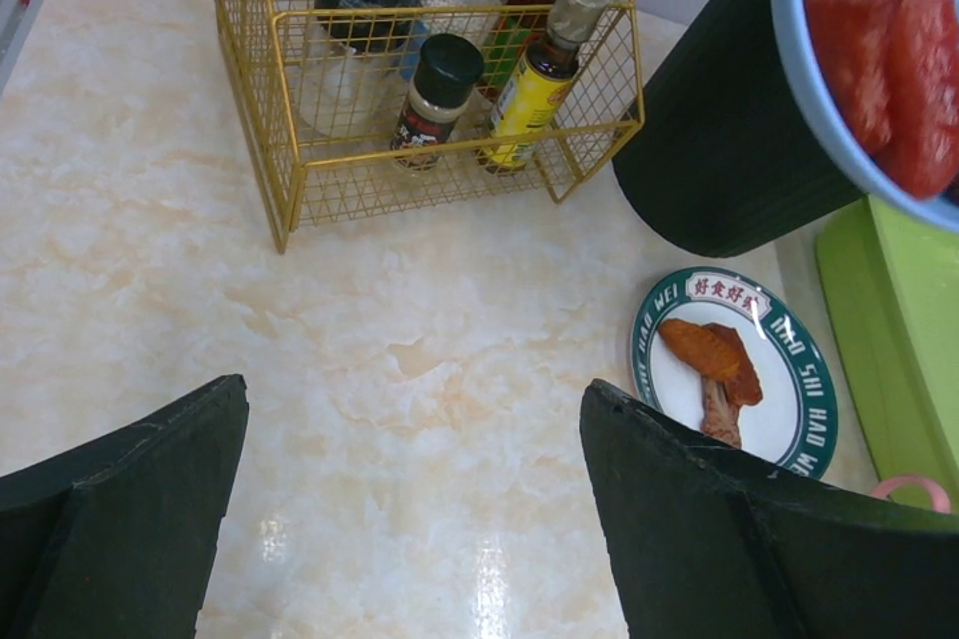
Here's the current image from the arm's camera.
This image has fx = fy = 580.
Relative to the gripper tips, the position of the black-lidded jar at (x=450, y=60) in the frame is higher.
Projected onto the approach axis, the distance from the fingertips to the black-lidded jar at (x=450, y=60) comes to 26.5 centimetres.
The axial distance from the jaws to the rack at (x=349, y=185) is 30.3 centimetres.
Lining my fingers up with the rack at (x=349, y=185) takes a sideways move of 4.8 centimetres to the left.
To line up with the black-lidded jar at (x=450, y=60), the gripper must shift right.
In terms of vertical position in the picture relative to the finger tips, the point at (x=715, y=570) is further down.
